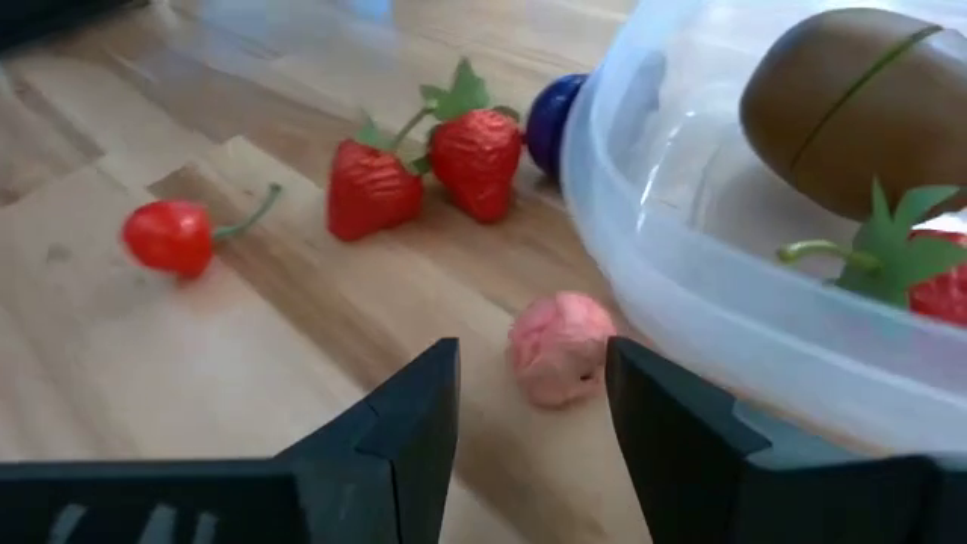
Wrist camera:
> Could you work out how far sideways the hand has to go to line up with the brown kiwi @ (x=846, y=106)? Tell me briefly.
Roughly 7.6 cm right for the brown kiwi @ (x=846, y=106).
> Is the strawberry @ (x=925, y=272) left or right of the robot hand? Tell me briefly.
Confirmed: right.
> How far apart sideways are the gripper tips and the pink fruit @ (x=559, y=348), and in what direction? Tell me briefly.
From here, 0.5 cm right.
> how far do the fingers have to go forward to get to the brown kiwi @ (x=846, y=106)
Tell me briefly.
The brown kiwi @ (x=846, y=106): 3.1 cm.
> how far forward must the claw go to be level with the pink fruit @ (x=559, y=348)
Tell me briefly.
0.5 cm or so.
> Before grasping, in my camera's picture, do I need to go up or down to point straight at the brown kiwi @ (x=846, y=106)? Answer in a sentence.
It has to go up to point at the brown kiwi @ (x=846, y=106).
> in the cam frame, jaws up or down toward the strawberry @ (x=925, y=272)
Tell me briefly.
Nudge it up.
